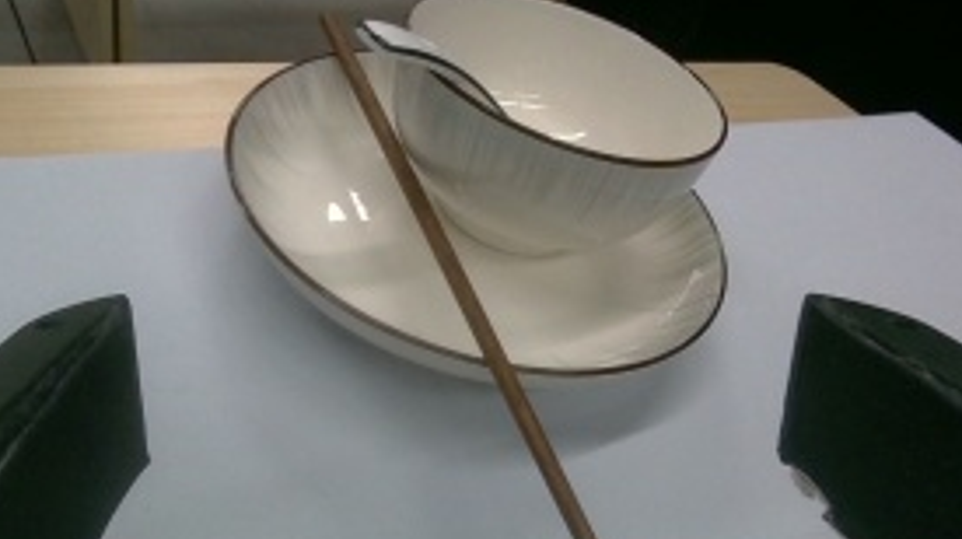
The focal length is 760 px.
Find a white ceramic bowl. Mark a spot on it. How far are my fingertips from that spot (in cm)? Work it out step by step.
Where the fingertips would meet: pixel (453, 334), depth ~ 11.4 cm
White ceramic bowl: pixel (561, 173), depth ~ 22.2 cm
Forward = object depth - fingertip depth = 22.2 - 11.4 = 10.8 cm
Right of the fingertips ~ 4.1 cm
Down from the fingertips ~ -4.0 cm
Straight-line distance = sqrt(forward**2 + right**2 + down**2) = sqrt(10.8**2 + 4.1**2 + (-4.0)**2) = 12.2 cm
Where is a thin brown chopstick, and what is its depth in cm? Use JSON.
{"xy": [446, 257], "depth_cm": 22.6}
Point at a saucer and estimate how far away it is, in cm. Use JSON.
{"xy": [603, 309], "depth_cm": 26.9}
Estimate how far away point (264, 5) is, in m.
1.513
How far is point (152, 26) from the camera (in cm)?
146.6
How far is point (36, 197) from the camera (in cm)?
25.8
